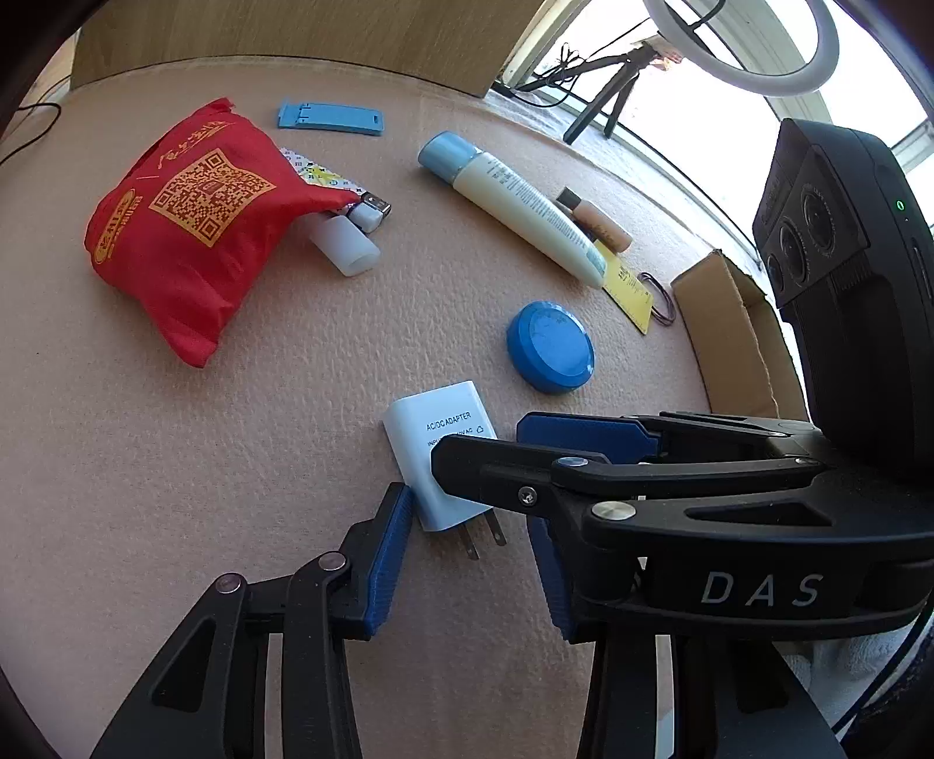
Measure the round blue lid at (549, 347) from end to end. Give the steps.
Actual size ≈ 4.8 cm
Edges: (528, 304), (571, 390)
Apparent size = √((571 - 528)² + (390 - 304)²) = 96 px
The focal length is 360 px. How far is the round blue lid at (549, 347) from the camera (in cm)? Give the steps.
Depth = focal length · actual size / apparent size = 360 · 4.8 / 96 = 18.0 cm
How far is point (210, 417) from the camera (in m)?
0.106
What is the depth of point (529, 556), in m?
0.143
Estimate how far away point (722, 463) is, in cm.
6.6
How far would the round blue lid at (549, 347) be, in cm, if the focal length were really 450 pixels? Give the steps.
Depth = focal length · actual size / apparent size = 450 · 4.8 / 96 = 22.5 cm
